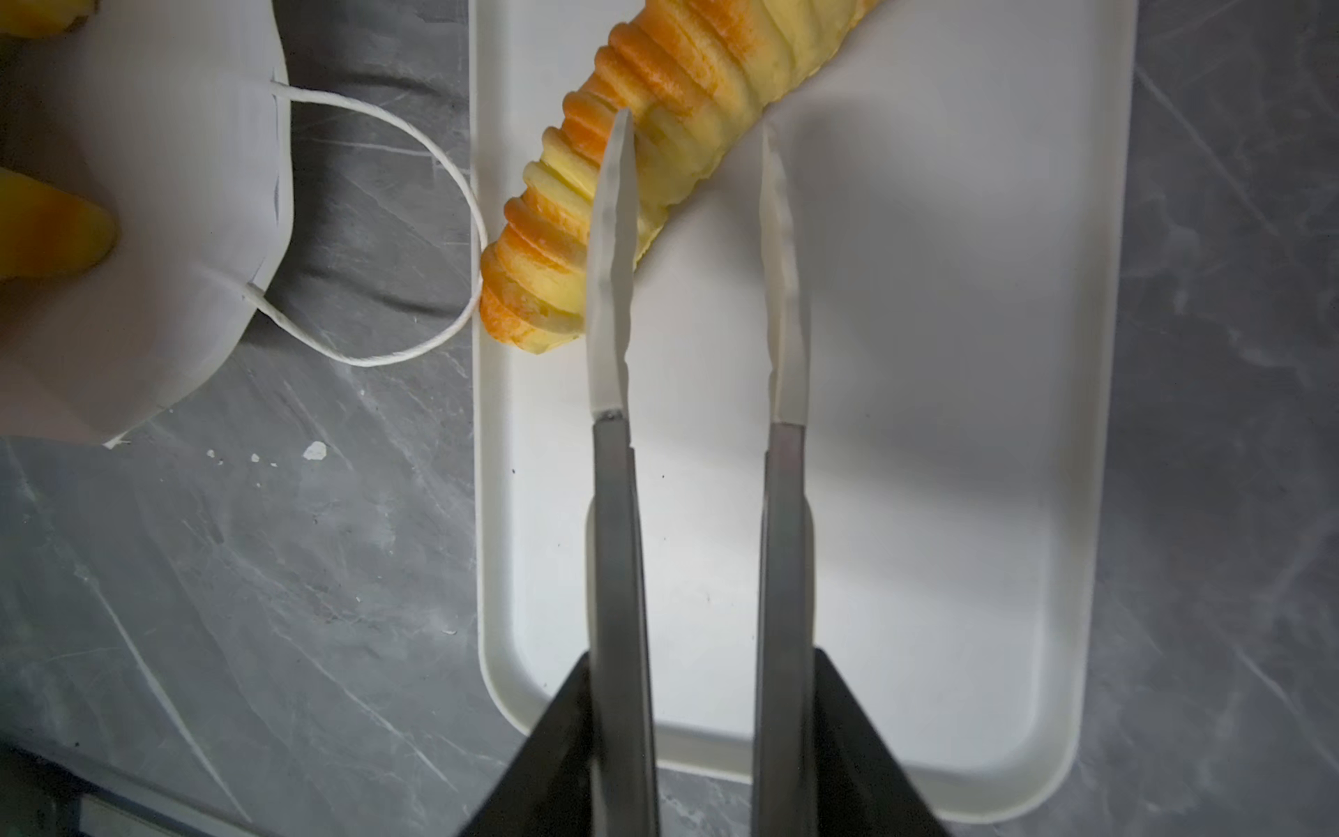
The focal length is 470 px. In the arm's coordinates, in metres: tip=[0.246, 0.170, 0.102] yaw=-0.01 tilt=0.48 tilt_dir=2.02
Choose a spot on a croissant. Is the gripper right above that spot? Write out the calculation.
Croissant: pixel (699, 62)
Where the gripper would land: (695, 673)
Gap right in the image ≈ -0.009 m
Gap up in the image ≈ 0.144 m
Image right, in the arm's axes = (cos(yaw), sin(yaw)) = (cos(-0.01), sin(-0.01)) = (1.000, -0.010)
Image up, in the arm's axes = (-sin(yaw), cos(yaw)) = (0.010, 1.000)
Move = gap right · image right + gap up · image up = -0.009 · (1.000, -0.010) + 0.144 · (0.010, 1.000) = (-0.008, 0.144) m
New position = tip + move = (0.246, 0.170) + (-0.008, 0.144) = (0.238, 0.314) m
Length of the move = √((-0.008)² + 0.144²) = 0.144 m
Lined up (within 0.02 m)? 0.144 ≥ 0.02, so no
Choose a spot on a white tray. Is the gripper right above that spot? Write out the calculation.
White tray: pixel (955, 134)
Where the gripper would land: (695, 673)
Gap right in the image ≈ 0.071 m
Gap up in the image ≈ 0.134 m
Image right, in the arm's axes = (cos(yaw), sin(yaw)) = (cos(-0.01), sin(-0.01)) = (1.000, -0.010)
Image up, in the arm's axes = (-sin(yaw), cos(yaw)) = (0.010, 1.000)
Move = gap right · image right + gap up · image up = 0.071 · (1.000, -0.010) + 0.134 · (0.010, 1.000) = (0.072, 0.133) m
New position = tip + move = (0.246, 0.170) + (0.072, 0.133) = (0.318, 0.303) m
Length of the move = √(0.072² + 0.133²) = 0.151 m
Lined up (within 0.02 m)? 0.151 ≥ 0.02, so no
